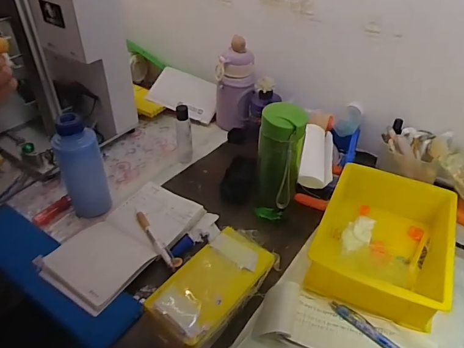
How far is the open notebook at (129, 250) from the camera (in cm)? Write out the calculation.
Edges: (62, 293), (171, 191)
Physical size ≈ 24.3 cm
Size in the image = sqrt((171 - 62)^2 + (293 - 191)^2) = 149 px
Focal length ≈ 380 px
Depth = focal length * physical size / size in the image = 380 * 24.3 / 149 = 62.0 cm
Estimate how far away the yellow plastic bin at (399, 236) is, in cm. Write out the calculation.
Edges: (311, 242), (453, 290)
Physical size ≈ 23.0 cm
Size in the image = sqrt((453 - 311)^2 + (290 - 242)^2) = 150 px
Depth = focal length * physical size / size in the image = 380 * 23.0 / 150 = 58.3 cm
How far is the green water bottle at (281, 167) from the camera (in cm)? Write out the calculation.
Edges: (287, 102), (269, 220)
Physical size ≈ 19.0 cm
Size in the image = sqrt((287 - 269)^2 + (220 - 102)^2) = 119 px
Depth = focal length * physical size / size in the image = 380 * 19.0 / 119 = 60.7 cm
